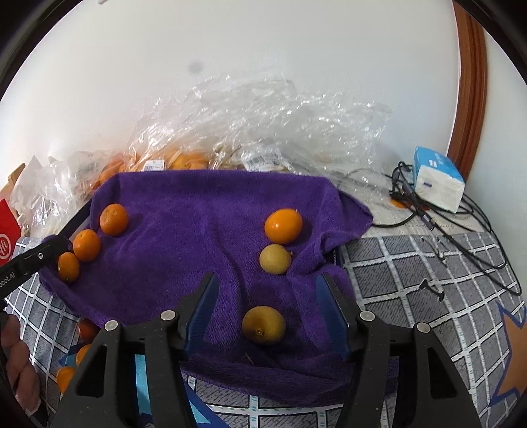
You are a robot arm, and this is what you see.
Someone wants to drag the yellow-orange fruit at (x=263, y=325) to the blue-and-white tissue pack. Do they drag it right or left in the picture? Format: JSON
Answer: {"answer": "right"}
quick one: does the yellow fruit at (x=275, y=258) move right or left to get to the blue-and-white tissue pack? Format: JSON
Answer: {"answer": "right"}
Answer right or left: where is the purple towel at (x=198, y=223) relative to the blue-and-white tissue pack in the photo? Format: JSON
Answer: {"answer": "left"}
